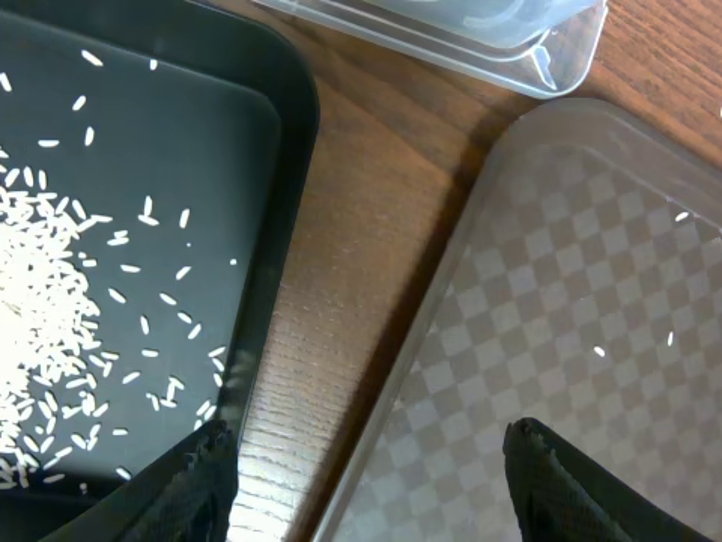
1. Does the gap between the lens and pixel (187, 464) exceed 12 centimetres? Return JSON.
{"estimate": false}
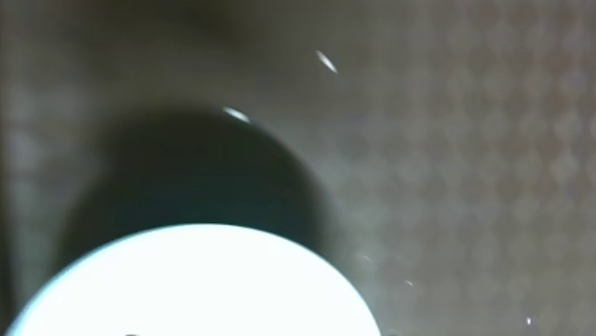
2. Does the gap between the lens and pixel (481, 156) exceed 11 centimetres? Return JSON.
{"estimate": true}
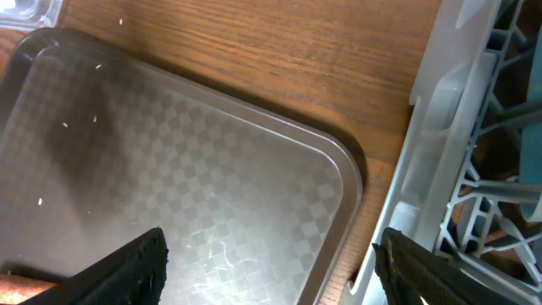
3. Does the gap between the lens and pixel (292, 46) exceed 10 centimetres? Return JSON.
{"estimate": true}
